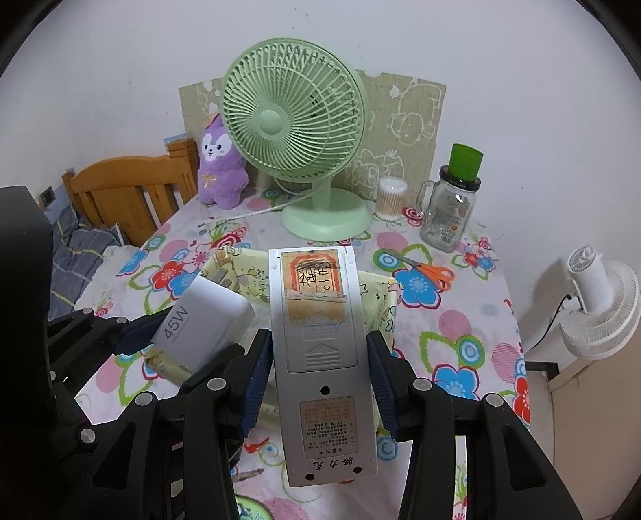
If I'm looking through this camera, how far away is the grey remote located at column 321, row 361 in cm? 10.5 cm
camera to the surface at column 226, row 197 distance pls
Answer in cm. 50.2 cm
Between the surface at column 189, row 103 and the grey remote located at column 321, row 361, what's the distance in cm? 65.6 cm
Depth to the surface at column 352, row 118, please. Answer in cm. 25.8 cm
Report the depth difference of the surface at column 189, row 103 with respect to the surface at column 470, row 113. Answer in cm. 11.0 cm
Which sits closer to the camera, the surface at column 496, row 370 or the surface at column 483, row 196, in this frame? the surface at column 496, row 370
